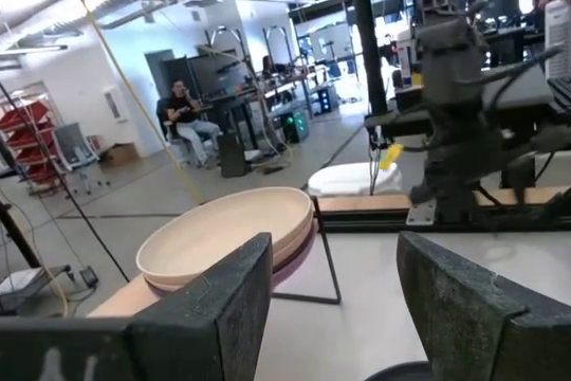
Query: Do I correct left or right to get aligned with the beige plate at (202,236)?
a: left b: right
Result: a
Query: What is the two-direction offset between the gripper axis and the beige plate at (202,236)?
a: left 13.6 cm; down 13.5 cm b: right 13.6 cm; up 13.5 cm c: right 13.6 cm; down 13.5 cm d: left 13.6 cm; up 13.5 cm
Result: a
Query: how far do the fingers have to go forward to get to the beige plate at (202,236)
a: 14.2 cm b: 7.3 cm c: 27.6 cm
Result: c
